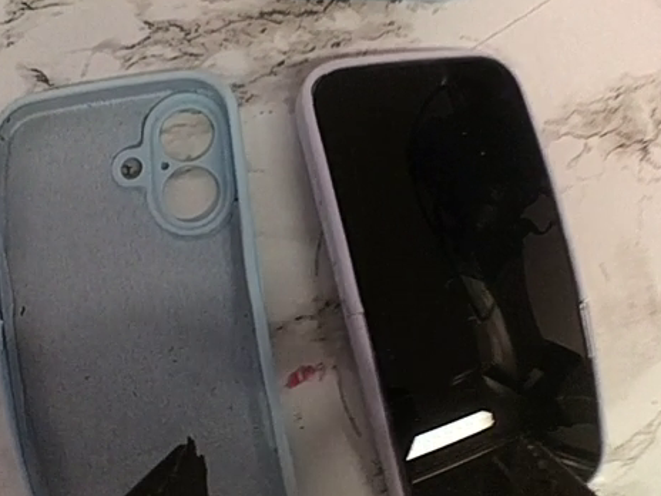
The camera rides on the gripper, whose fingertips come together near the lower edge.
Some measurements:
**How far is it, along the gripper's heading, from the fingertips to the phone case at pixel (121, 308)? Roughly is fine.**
37mm from the fingertips.

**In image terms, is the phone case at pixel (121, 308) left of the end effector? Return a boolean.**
True

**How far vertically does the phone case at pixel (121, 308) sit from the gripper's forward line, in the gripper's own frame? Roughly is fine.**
I'd say 15mm up.

